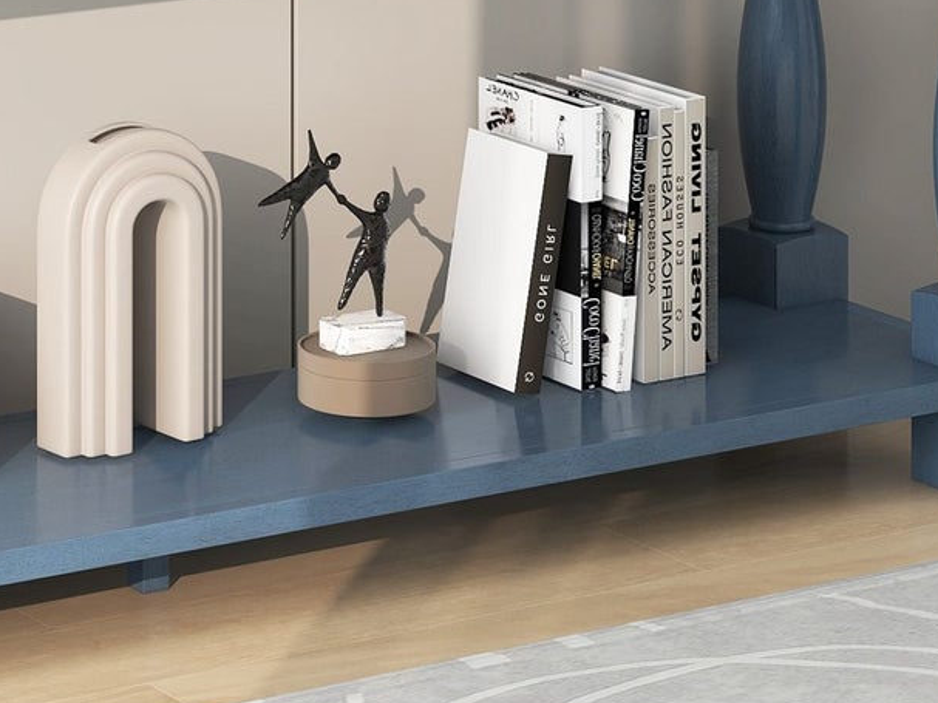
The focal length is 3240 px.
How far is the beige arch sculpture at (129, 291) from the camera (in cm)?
311.1
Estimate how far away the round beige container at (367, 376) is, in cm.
322.7
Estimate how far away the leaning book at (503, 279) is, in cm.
335.0
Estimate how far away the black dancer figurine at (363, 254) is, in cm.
335.4
